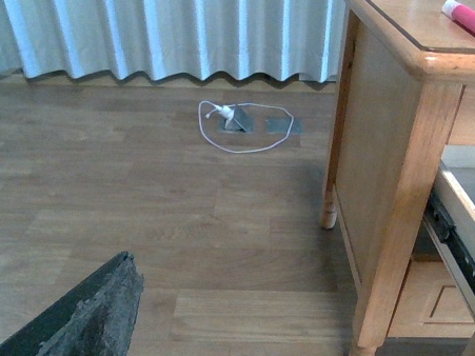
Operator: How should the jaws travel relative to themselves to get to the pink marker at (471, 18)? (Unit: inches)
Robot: 7.3 inches to the right / 0.3 inches up / 13.4 inches forward
